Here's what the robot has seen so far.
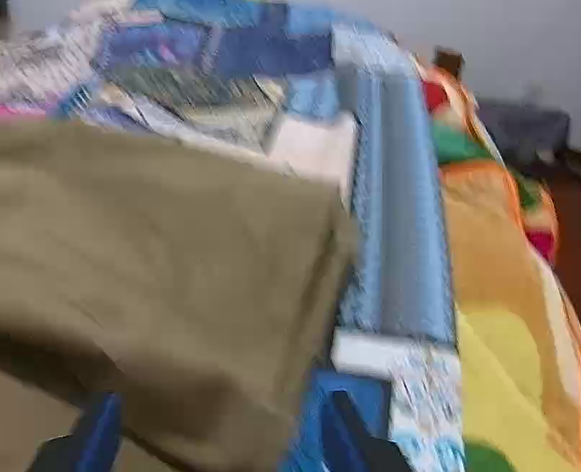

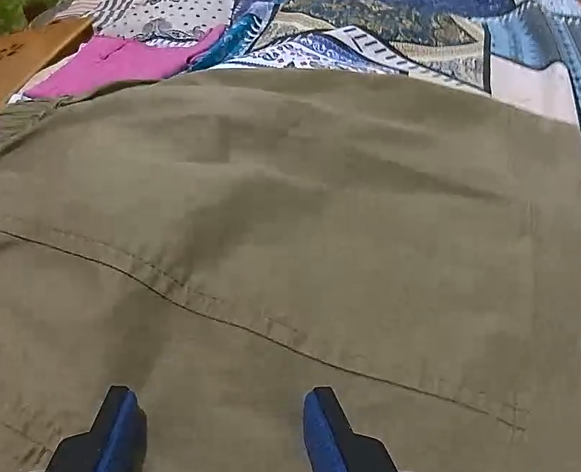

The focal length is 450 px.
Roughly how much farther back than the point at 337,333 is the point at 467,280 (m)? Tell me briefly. Depth difference is 0.025 m.
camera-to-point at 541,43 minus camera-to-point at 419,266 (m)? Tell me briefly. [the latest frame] It's 0.237 m deeper.
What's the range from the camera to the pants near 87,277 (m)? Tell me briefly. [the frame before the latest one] Roughly 0.209 m.
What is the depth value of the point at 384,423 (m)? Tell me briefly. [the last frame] Somewhere near 0.115 m.
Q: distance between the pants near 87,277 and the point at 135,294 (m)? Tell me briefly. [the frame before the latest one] Close to 0.027 m.
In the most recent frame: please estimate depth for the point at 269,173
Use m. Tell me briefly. Its depth is about 0.171 m.
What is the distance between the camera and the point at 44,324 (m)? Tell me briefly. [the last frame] Depth: 0.117 m.
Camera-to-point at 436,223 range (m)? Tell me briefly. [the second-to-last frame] It's roughly 0.368 m from the lens.
